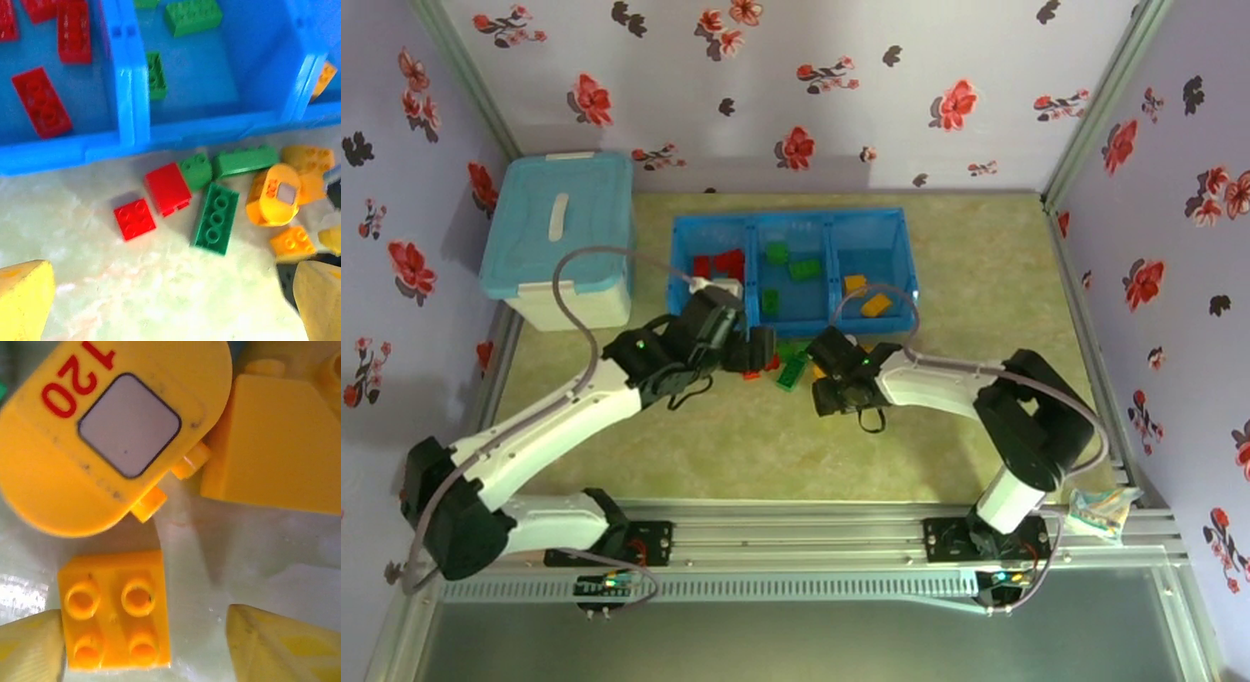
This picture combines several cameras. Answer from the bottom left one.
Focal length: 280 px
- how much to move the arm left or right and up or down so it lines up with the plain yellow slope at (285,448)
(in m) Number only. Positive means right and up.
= [0.031, 0.059]
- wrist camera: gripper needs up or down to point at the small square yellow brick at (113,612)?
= up
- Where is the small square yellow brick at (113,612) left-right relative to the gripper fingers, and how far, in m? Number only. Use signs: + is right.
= -0.010
